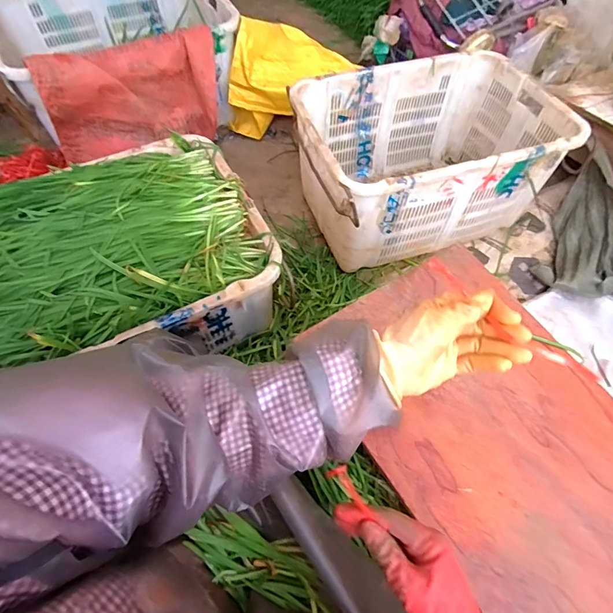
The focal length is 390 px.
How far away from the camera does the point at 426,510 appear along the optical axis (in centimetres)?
53.4

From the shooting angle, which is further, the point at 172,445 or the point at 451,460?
the point at 451,460

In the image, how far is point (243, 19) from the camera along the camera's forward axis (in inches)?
46.03

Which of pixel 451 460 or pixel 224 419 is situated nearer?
pixel 224 419

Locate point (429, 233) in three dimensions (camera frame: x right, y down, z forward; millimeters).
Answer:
(352, -209, 1117)

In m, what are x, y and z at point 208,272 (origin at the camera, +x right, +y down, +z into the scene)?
(-0.176, -0.062, 0.699)

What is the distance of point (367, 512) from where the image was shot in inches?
14.55

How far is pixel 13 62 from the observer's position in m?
1.140

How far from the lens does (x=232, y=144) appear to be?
147.0 cm

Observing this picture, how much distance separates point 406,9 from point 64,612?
1869 millimetres

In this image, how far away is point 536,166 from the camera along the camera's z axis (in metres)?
1.000

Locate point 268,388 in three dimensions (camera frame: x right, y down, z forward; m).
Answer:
(-0.033, 0.070, 0.336)

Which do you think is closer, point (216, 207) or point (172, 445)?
point (172, 445)

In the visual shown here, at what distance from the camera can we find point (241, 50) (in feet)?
3.972

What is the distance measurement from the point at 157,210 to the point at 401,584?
0.679m

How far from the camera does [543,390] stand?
0.631 m

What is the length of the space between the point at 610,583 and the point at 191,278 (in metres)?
0.759

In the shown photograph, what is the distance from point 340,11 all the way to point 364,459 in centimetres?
199.9

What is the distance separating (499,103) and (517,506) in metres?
1.261

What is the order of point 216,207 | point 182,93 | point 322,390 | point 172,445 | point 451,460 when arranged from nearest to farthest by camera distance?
1. point 172,445
2. point 322,390
3. point 451,460
4. point 216,207
5. point 182,93

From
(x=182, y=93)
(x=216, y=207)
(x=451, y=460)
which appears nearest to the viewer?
(x=451, y=460)

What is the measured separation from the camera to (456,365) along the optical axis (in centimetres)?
38.1

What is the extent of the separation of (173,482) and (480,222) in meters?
1.156
